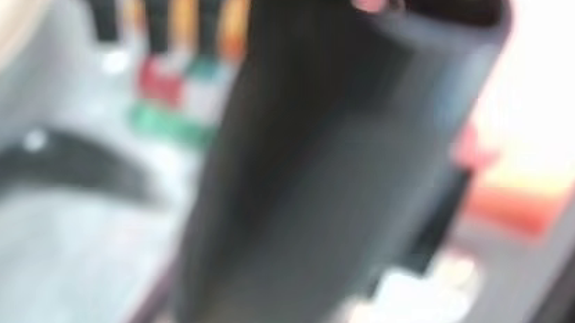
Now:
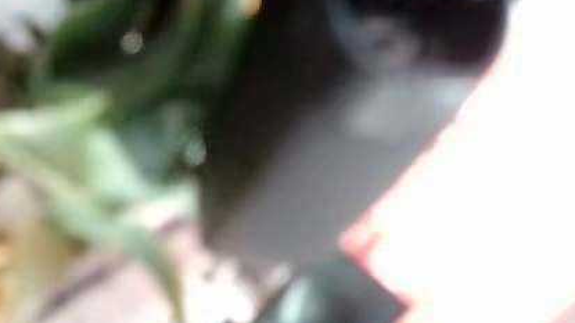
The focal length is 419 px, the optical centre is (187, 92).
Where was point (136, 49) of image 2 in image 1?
moved
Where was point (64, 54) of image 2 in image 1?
moved
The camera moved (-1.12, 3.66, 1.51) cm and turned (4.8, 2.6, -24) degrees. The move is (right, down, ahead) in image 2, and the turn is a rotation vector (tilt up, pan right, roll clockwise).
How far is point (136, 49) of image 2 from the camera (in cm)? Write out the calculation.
In image 1: it moved, so can't triangulate
Depth ≈ 10.1 cm
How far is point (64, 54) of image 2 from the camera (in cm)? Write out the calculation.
In image 1: it moved, so can't triangulate
Depth ≈ 10.1 cm
